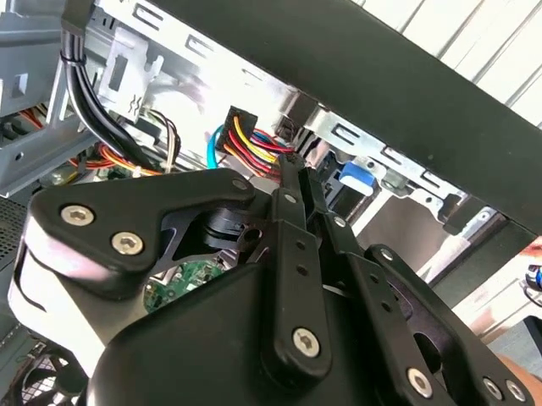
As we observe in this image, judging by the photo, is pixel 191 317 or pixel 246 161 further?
pixel 246 161

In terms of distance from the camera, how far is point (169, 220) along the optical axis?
0.291ft

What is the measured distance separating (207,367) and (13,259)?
29.9 centimetres

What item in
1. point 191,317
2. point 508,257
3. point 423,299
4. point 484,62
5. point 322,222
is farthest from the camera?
point 484,62

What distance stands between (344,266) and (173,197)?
0.054 m

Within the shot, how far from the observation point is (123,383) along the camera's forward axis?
0.052 meters

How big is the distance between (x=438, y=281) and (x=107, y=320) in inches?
6.31

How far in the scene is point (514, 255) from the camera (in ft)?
0.519

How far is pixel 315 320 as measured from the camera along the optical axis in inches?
2.78

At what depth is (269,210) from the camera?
0.116m

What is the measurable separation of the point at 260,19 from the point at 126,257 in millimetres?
97

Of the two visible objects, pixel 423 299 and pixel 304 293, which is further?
pixel 423 299

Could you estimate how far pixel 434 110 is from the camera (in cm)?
13.1

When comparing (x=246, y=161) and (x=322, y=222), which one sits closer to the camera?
(x=322, y=222)

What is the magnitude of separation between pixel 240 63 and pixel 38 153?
0.544ft

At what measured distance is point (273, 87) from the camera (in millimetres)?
135

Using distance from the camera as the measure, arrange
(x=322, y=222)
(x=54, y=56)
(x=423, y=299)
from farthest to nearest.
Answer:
(x=54, y=56) > (x=322, y=222) > (x=423, y=299)

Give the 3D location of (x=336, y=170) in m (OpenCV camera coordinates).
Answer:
(0.033, -0.015, 0.167)

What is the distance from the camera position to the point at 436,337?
0.097m

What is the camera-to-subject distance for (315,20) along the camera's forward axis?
120 mm

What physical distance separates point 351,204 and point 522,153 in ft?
0.250

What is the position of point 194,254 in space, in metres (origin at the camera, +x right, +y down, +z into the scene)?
(-0.025, 0.017, 0.109)

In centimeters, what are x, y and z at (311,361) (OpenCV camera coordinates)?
(0.8, 3.0, 6.1)
